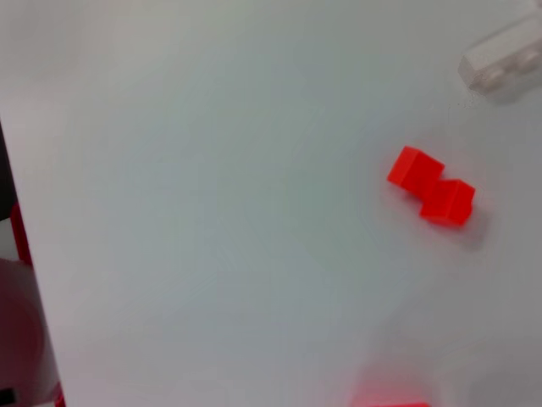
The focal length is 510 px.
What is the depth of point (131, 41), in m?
0.25
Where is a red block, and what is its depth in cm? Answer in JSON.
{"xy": [417, 171], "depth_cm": 20.5}
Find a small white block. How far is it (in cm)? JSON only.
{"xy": [511, 51], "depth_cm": 20.8}
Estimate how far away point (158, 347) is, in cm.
21.9
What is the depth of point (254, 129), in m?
0.23
